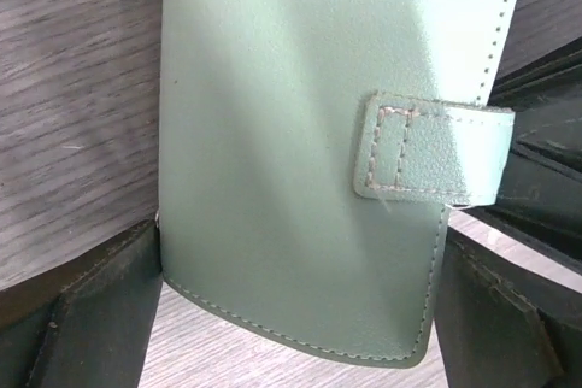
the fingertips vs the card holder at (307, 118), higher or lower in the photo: lower
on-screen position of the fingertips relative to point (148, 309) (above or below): above
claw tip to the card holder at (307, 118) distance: 48 millimetres
